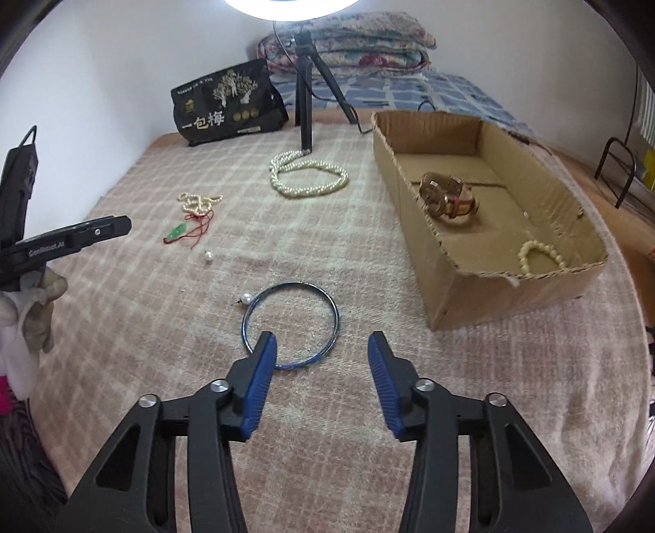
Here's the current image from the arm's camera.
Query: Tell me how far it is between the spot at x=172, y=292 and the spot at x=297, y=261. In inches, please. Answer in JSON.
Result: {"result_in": 4.8}
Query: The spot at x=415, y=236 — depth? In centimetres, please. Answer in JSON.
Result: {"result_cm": 16.4}
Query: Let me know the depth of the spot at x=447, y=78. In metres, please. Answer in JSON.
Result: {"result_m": 0.857}
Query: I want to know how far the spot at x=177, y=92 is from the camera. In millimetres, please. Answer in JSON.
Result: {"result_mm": 362}
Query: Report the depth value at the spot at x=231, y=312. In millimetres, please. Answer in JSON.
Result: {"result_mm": 185}
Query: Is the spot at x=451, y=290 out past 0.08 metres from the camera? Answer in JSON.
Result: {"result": true}
